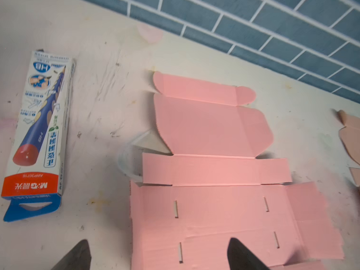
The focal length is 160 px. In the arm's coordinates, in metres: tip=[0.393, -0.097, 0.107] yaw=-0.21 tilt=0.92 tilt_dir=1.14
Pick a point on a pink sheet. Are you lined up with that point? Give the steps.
Pink sheet: at (220, 195)
Spot straight below the gripper: (130, 240)
Error right in the image ≈ 0.124 m
Error up in the image ≈ 0.051 m
Image right, in the arm's axes = (cos(yaw), sin(yaw)) = (cos(-0.21), sin(-0.21)) = (0.978, -0.208)
Image up, in the arm's axes = (-sin(yaw), cos(yaw)) = (0.208, 0.978)
Move = error right × image right + error up × image up = 0.124 × (0.978, -0.208) + 0.051 × (0.208, 0.978) = (0.132, 0.024) m
New position = tip + move = (0.393, -0.097) + (0.132, 0.024) = (0.525, -0.073) m
Distance to move = √(0.132² + 0.024²) = 0.134 m
Lined up (within 0.02 m)? 0.134 ≥ 0.02, so no
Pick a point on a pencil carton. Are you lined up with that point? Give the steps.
Pencil carton: at (41, 135)
Spot straight below the gripper: (130, 240)
Error right in the image ≈ -0.108 m
Error up in the image ≈ 0.100 m
Image right, in the arm's axes = (cos(yaw), sin(yaw)) = (cos(-0.21), sin(-0.21)) = (0.978, -0.208)
Image up, in the arm's axes = (-sin(yaw), cos(yaw)) = (0.208, 0.978)
Move = error right × image right + error up × image up = -0.108 × (0.978, -0.208) + 0.100 × (0.208, 0.978) = (-0.085, 0.120) m
New position = tip + move = (0.393, -0.097) + (-0.085, 0.120) = (0.308, 0.023) m
Distance to move = √((-0.085)² + 0.120²) = 0.147 m
Lined up (within 0.02 m)? 0.147 ≥ 0.02, so no
